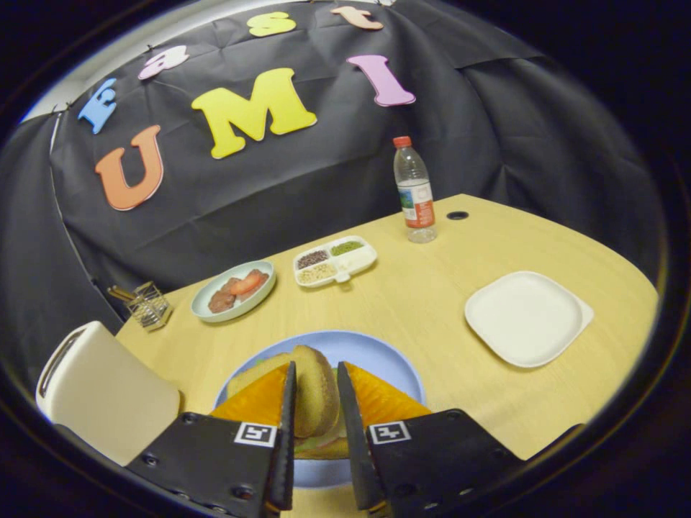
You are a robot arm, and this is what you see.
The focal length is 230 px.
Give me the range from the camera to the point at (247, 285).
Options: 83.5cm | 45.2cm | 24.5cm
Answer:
45.2cm
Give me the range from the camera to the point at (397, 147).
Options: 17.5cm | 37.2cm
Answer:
37.2cm
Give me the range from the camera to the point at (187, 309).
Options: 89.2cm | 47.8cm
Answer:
47.8cm
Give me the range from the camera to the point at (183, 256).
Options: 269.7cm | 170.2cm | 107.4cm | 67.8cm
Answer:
67.8cm
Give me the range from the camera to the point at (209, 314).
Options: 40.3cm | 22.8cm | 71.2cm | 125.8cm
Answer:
40.3cm
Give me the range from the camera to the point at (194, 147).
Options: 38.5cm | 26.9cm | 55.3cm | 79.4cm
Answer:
55.3cm
